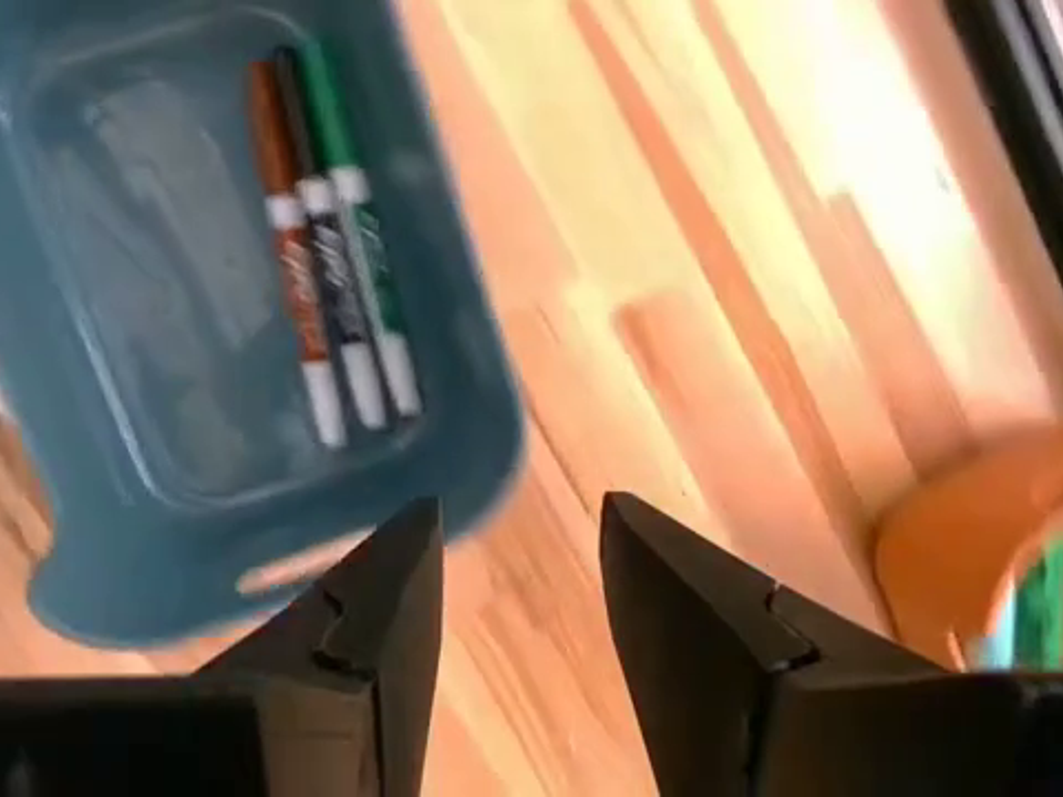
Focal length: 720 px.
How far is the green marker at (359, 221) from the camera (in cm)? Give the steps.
Physical size ≈ 13.5 cm
Edge pixels: (309, 44), (415, 414)
Size in the image = √((415 − 309)² + (414 − 44)²) = 385 px
Distance = focal length × physical size ÷ size in the image = 720 × 13.5 ÷ 385 = 25.2 cm
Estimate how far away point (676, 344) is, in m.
0.290
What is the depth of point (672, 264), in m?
0.286
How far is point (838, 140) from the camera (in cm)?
28.9
